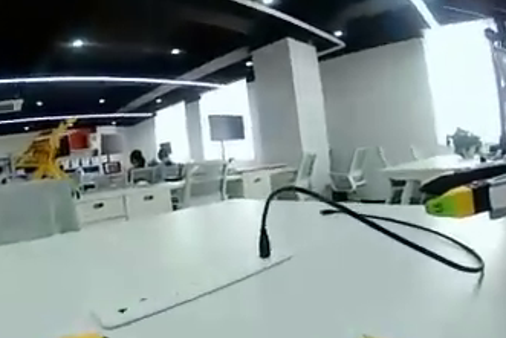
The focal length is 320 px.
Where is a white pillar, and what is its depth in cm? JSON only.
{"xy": [291, 107], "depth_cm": 408.5}
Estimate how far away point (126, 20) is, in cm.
337.7
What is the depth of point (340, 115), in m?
5.018
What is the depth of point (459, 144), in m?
2.368
